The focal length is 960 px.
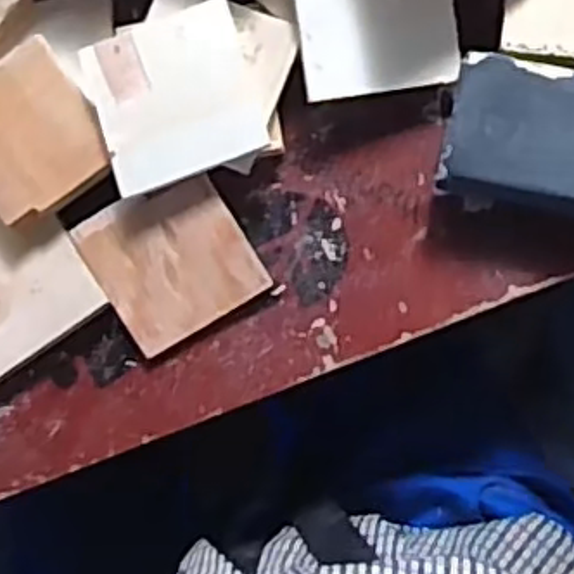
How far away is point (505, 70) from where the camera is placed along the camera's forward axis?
1.749 feet

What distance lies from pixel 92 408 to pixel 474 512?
249 mm

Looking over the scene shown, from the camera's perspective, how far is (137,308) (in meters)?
0.556

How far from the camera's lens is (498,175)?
52.8 centimetres

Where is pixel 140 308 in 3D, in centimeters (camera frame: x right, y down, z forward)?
(-8.5, 1.3, 55.6)

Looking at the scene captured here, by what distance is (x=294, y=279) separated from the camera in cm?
56.7

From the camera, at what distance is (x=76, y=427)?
1.851 ft

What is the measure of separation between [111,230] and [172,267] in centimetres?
4.1

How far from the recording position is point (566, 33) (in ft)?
1.797

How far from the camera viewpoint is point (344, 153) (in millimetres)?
573

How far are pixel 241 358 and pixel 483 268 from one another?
0.490 ft

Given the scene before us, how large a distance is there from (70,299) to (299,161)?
6.27 inches

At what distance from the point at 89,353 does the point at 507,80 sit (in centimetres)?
28.4

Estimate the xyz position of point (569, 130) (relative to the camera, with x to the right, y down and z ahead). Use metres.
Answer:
(0.150, -0.083, 0.524)

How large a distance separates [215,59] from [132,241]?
11.5cm

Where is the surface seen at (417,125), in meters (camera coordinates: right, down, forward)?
(0.076, -0.095, 0.570)

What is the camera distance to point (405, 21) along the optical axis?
54.9 centimetres

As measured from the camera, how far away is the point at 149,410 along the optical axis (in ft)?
1.862
